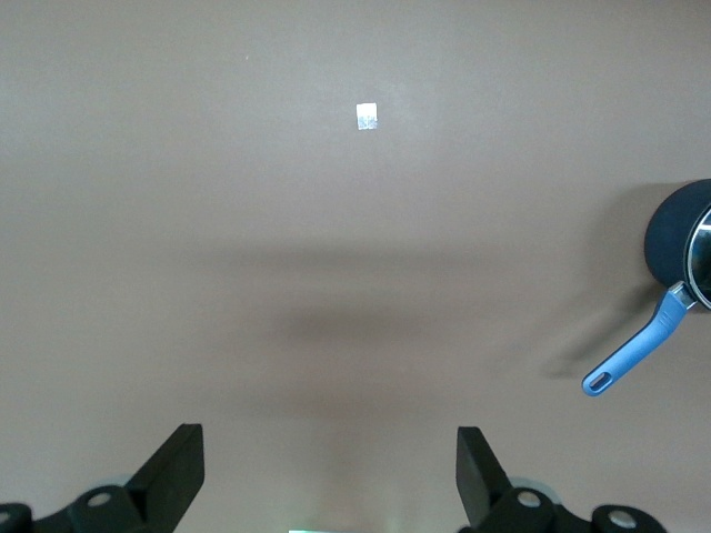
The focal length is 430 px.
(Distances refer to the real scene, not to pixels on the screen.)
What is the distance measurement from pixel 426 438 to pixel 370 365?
146mm

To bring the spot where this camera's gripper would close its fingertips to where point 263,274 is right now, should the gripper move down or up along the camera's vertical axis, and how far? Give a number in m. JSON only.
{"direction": "up", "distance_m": 0.058}

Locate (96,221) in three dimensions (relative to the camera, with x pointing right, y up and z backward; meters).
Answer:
(-0.351, 0.067, -0.570)

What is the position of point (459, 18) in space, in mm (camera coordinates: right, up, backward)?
(121, 305, -515)

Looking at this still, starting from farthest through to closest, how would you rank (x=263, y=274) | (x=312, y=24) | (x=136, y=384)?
(x=136, y=384)
(x=263, y=274)
(x=312, y=24)

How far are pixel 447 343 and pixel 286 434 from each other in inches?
10.89

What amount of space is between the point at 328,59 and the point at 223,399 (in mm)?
488

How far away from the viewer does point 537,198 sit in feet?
1.853

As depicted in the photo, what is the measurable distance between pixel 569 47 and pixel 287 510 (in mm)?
766

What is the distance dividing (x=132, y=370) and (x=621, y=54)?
775mm

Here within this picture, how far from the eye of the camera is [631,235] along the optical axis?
57.7cm

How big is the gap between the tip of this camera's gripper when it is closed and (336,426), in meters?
0.507

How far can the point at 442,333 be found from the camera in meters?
0.608

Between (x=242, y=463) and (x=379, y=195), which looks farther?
(x=242, y=463)

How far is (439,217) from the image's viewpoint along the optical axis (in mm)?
570

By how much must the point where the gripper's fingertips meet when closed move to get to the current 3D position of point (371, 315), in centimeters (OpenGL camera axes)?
(2.8, 0.0, -43.7)

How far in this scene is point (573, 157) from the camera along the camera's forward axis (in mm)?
552

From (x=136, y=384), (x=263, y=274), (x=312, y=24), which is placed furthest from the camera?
(x=136, y=384)

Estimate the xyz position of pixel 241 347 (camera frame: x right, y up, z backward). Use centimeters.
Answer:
(-16.7, -10.8, -61.2)

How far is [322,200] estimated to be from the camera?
1.852 ft

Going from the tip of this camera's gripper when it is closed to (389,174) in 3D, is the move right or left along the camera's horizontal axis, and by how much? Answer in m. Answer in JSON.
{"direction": "right", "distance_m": 0.050}

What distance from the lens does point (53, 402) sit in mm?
631

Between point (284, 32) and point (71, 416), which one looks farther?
point (71, 416)

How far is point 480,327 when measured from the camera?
0.606 meters

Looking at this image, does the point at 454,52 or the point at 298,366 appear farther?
the point at 298,366

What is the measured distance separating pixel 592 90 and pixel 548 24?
0.097 metres

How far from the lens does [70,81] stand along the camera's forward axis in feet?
1.739
